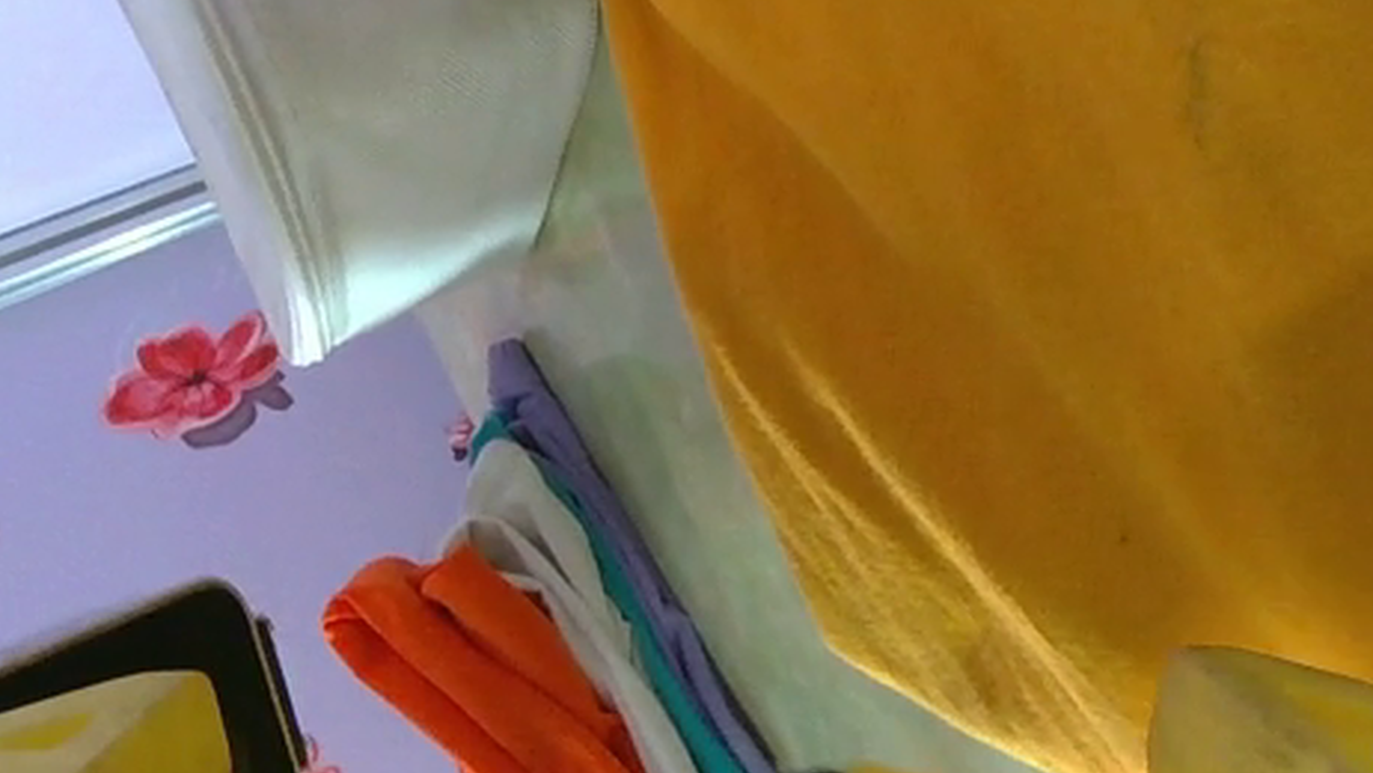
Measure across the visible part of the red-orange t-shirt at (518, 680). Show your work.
Real size ~ 5.9 cm
Edge pixels: (435, 739), (569, 645)
Apparent size = sqrt((569 - 435)**2 + (739 - 645)**2) = 164 px
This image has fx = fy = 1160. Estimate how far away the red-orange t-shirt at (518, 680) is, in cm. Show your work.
Depth = focal length * real size / apparent size = 1160 * 5.9 / 164 = 41.7 cm
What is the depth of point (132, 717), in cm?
8.1
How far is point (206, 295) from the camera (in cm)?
78.4
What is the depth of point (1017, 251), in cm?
13.6
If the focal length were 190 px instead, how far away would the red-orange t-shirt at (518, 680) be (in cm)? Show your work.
Depth = focal length * real size / apparent size = 190 * 5.9 / 164 = 6.8 cm
